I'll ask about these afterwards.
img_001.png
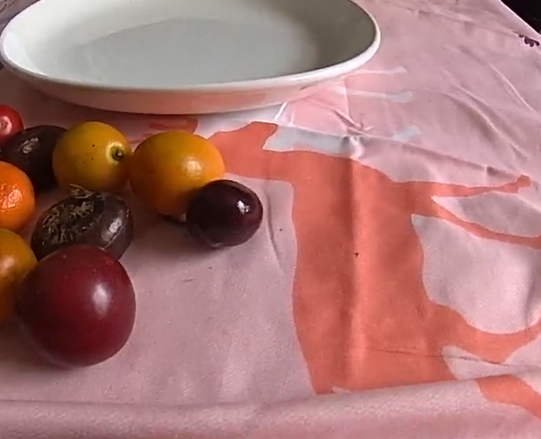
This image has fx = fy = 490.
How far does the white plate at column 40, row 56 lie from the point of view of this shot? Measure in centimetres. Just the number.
30.5

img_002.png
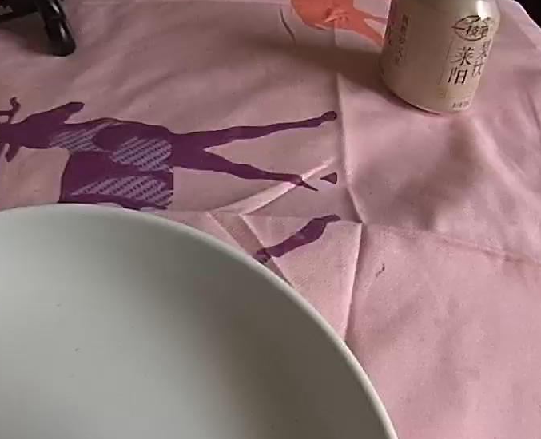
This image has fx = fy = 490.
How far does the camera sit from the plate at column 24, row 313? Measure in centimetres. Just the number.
17.0

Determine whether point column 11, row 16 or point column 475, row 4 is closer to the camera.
point column 475, row 4

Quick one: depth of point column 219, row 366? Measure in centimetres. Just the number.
16.4

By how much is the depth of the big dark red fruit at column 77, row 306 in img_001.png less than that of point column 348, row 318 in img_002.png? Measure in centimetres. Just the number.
5.6

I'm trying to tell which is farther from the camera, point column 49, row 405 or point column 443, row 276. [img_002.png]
point column 443, row 276

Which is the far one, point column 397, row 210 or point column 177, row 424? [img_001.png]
point column 397, row 210

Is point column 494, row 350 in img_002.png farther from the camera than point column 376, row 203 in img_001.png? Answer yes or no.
No

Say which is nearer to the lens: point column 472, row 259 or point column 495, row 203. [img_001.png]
point column 472, row 259

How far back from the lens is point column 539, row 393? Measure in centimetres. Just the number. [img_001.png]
14.2

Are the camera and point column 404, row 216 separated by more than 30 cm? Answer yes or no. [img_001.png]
No

